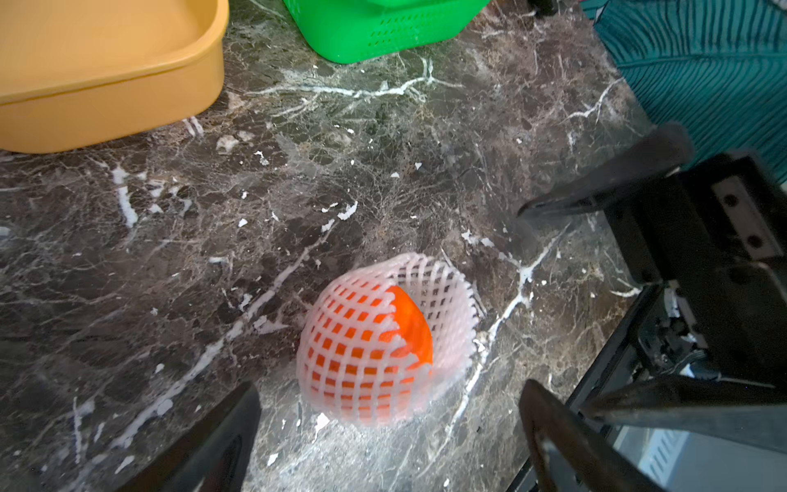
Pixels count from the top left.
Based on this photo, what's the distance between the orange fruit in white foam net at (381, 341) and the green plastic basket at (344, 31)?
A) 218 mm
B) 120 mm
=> A
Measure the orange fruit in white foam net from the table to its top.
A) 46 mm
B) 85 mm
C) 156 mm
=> B
